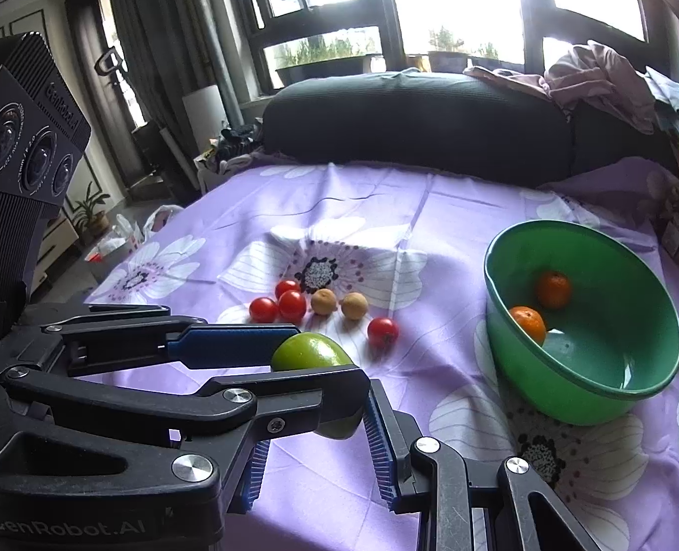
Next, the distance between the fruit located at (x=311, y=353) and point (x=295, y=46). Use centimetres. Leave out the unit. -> 158.3
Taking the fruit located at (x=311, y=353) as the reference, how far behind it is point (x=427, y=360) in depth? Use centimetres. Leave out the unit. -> 11.3
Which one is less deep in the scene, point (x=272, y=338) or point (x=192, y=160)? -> point (x=272, y=338)
